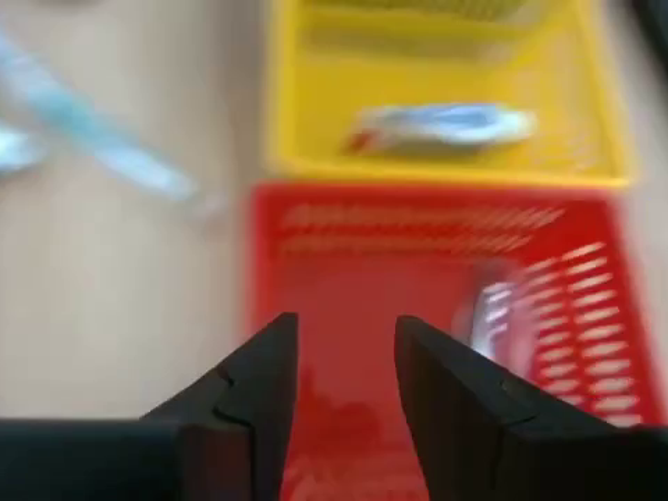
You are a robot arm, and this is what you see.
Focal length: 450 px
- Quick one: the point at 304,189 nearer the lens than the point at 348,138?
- Yep.
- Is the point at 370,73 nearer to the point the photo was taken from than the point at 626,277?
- Nope.
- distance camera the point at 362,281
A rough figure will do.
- The camera's distance to the point at 362,281 comes out to 22 cm.
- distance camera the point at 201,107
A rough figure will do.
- The picture puts the point at 201,107 at a depth of 23 cm.
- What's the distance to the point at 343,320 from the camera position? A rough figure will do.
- The point at 343,320 has a depth from the camera of 21 cm.
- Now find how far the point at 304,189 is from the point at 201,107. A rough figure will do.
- Straight-line distance, the point at 201,107 to the point at 304,189: 10 cm.
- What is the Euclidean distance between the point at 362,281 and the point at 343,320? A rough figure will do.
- Straight-line distance, the point at 362,281 to the point at 343,320: 2 cm.
